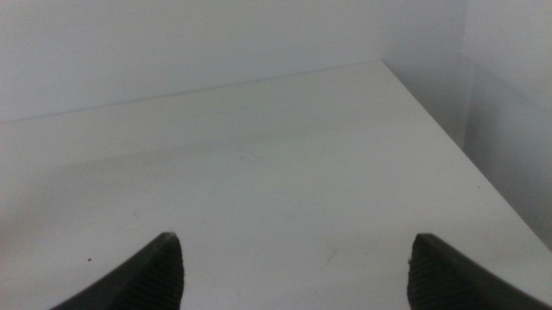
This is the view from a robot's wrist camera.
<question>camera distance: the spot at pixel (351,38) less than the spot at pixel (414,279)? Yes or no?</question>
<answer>no</answer>
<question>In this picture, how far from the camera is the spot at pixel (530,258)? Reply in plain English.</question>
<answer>0.290 meters.</answer>
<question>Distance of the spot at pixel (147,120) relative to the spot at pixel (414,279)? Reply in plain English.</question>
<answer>I'd say 0.520 meters.</answer>
